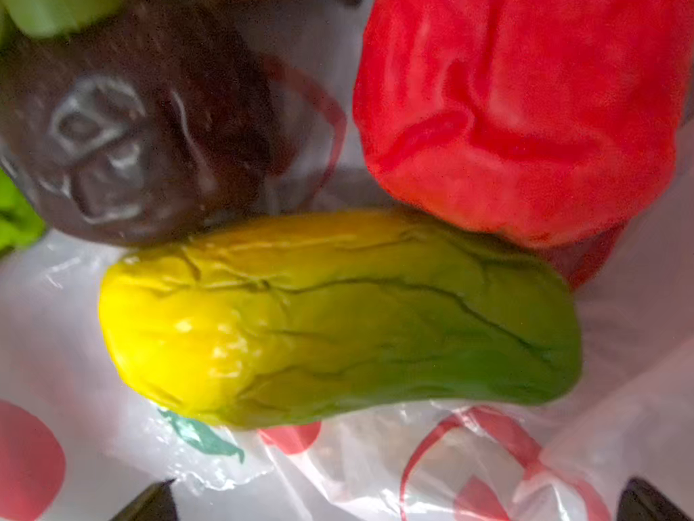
Query: What's the physical length of the yellow-green fruit near [293, 318]?
A: 2.3 inches
B: 4.3 inches
Result: B
Query: Tell me the distance from the viewpoint to the yellow-green fruit near [293, 318].
A: 2.0 inches
B: 3.9 inches
Result: B
